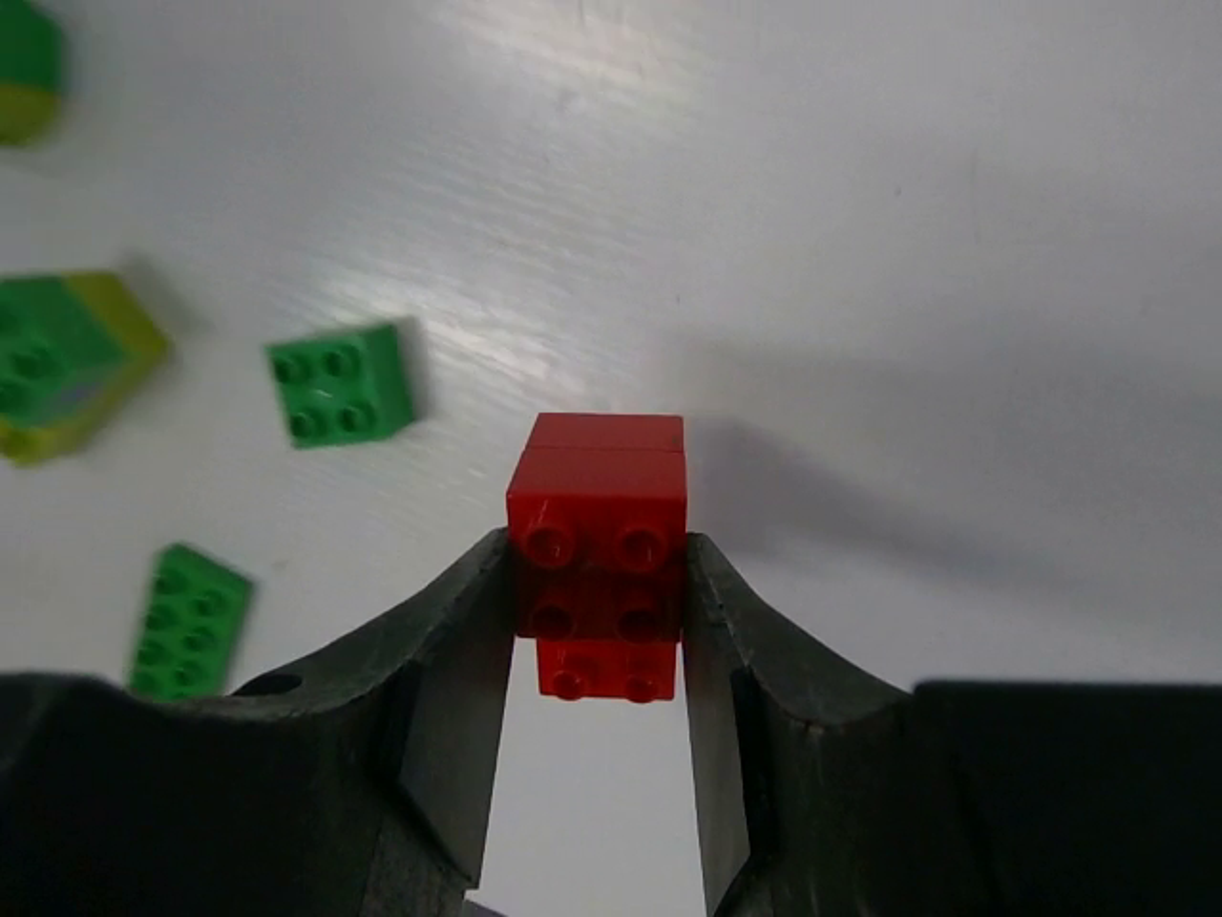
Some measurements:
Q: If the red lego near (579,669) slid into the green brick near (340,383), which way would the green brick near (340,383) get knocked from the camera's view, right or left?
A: Left
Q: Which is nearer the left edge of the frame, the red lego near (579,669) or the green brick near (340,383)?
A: The green brick
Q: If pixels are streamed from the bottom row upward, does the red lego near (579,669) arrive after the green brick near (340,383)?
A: No
